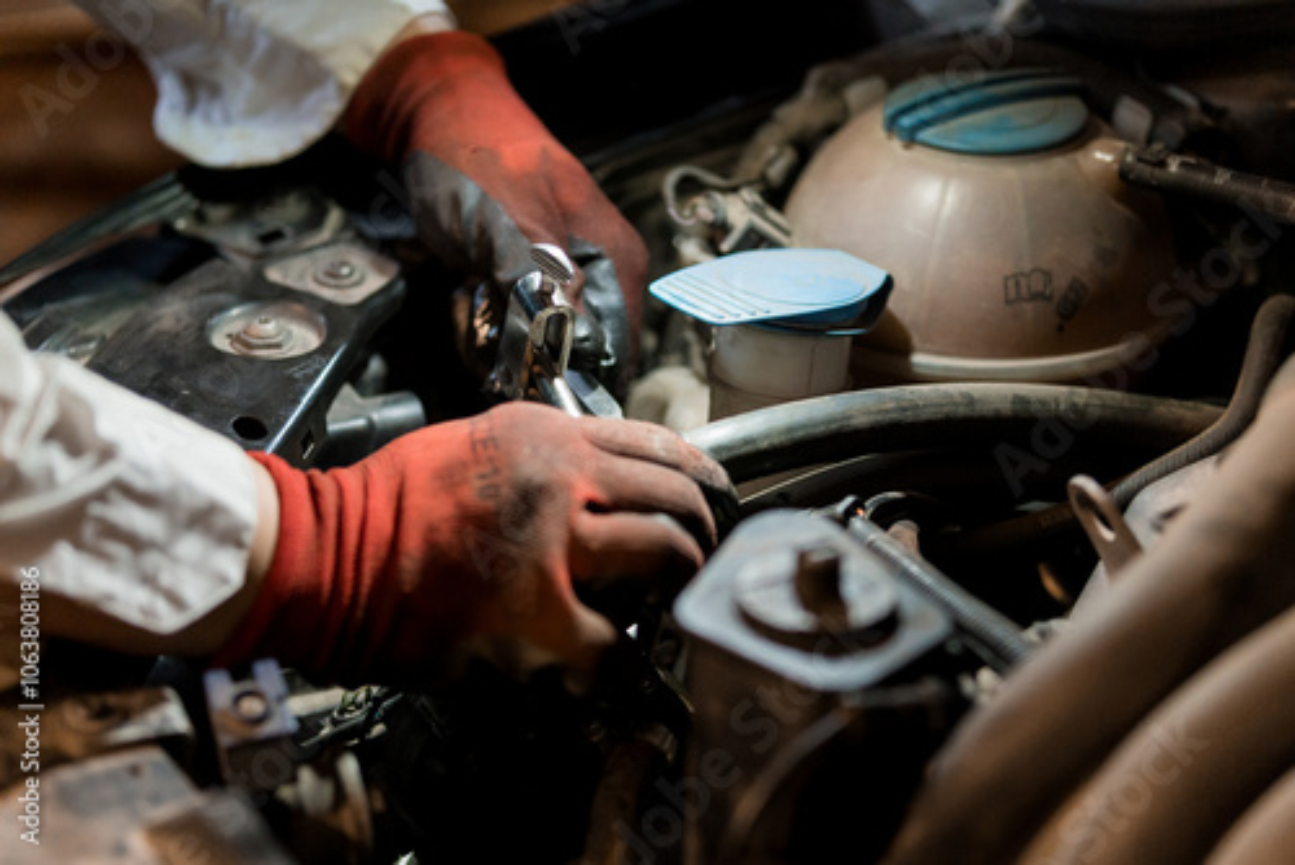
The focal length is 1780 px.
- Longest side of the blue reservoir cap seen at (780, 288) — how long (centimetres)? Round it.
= 10
